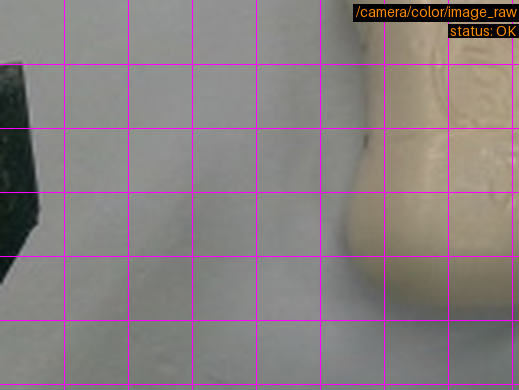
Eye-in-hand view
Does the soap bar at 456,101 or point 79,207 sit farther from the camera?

point 79,207

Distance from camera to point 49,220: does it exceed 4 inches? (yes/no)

yes

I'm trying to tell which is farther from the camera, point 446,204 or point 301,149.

point 301,149

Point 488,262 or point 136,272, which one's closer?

point 488,262

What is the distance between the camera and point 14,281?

6.6 inches

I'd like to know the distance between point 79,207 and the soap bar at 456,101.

3.6 inches

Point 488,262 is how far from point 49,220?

4.0 inches

